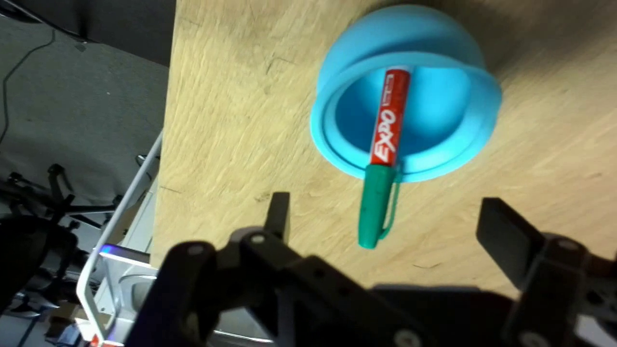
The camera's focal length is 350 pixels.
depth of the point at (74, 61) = 137.3 centimeters
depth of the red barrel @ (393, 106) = 20.2 centimeters
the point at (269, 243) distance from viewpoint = 11.3 centimeters
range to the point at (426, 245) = 42.0 centimeters
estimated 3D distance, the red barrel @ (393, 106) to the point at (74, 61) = 156.9 centimeters
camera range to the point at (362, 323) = 7.3 centimeters
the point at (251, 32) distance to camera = 23.9 centimeters
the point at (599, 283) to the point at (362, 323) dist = 8.7 centimeters
